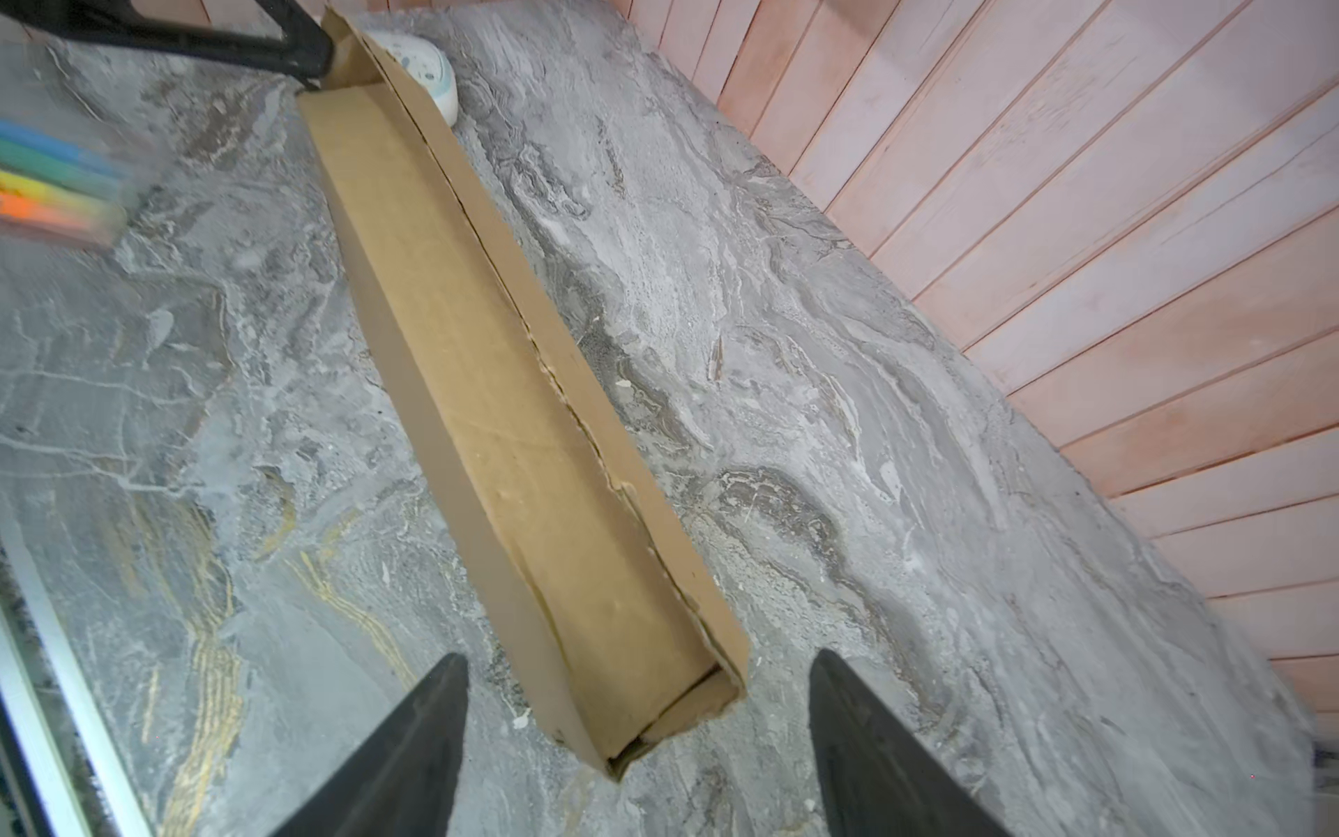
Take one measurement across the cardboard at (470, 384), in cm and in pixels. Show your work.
Actual size ≈ 27.5 cm
Endpoints: (302, 94), (673, 734)
Size in the image = sqrt((673 - 302)^2 + (734 - 94)^2) = 740 px
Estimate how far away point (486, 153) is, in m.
0.456
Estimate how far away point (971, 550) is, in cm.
41.1
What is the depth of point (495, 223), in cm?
19.6
